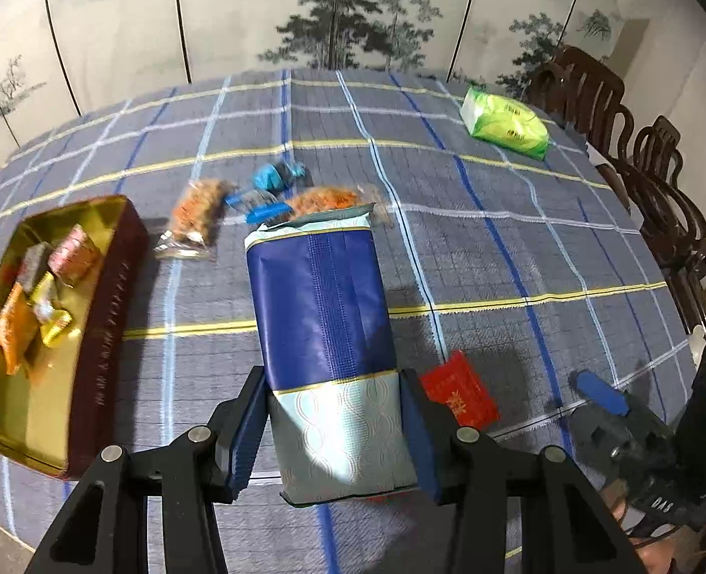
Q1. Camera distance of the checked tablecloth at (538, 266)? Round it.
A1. 0.29 meters.

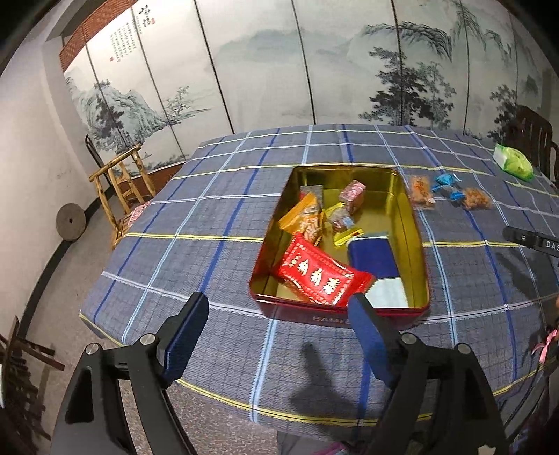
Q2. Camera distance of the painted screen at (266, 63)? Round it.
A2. 0.85 meters.

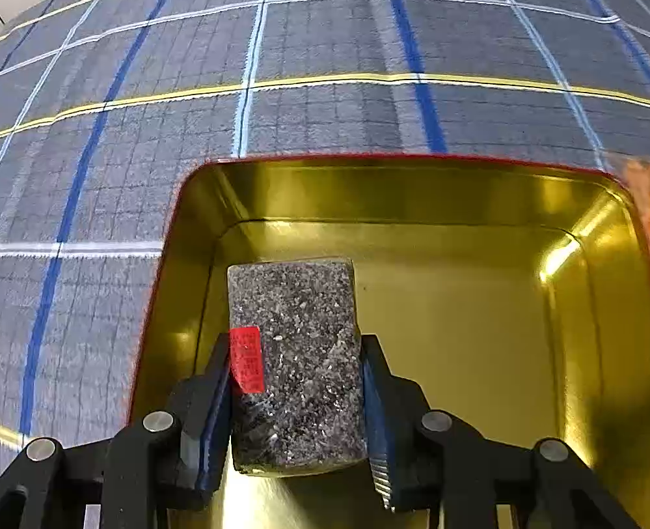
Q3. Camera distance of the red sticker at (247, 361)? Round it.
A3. 0.10 meters.

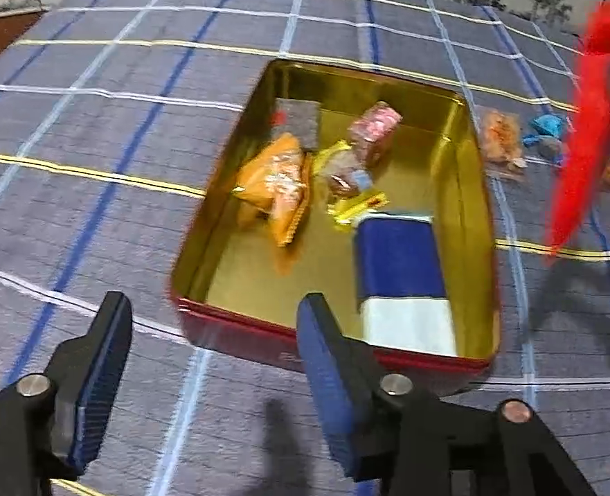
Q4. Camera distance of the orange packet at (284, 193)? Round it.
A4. 0.27 meters.

